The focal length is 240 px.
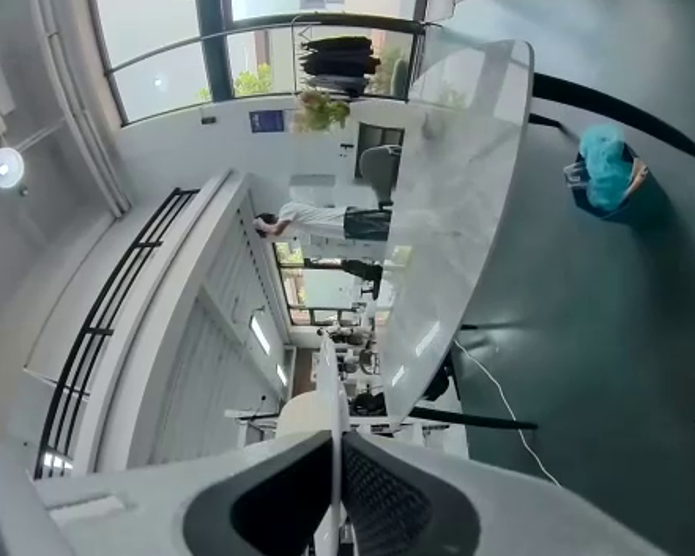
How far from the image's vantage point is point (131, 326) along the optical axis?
156.2 centimetres

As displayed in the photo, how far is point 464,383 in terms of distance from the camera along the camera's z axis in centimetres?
155.5

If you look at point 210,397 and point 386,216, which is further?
point 210,397

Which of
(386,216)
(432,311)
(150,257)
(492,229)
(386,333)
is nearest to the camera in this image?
(492,229)

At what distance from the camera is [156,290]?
193.6 centimetres

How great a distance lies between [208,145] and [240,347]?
3.202 metres

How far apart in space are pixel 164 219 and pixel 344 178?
271.8 centimetres

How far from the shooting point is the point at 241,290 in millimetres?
4104

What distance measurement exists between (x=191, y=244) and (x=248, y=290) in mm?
2151

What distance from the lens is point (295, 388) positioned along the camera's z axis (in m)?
5.231

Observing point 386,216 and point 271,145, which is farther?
point 271,145

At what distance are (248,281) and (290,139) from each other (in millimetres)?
2594

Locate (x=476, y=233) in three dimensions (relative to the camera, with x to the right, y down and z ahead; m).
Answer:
(0.223, -0.081, 0.391)

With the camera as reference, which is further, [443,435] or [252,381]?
[252,381]

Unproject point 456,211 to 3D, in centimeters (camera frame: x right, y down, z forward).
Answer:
(22.2, -14.0, 47.1)

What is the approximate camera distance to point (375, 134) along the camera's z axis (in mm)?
2965

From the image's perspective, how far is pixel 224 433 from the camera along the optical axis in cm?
297.2

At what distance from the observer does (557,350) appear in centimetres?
81.5

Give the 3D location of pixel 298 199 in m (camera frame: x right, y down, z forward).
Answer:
(-0.720, -1.188, 3.523)

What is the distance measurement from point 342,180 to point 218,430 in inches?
161.69

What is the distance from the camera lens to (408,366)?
0.703 meters

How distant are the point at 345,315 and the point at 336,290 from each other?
3.026 feet

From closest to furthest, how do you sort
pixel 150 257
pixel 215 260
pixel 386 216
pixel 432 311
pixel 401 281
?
pixel 432 311 < pixel 401 281 < pixel 386 216 < pixel 150 257 < pixel 215 260
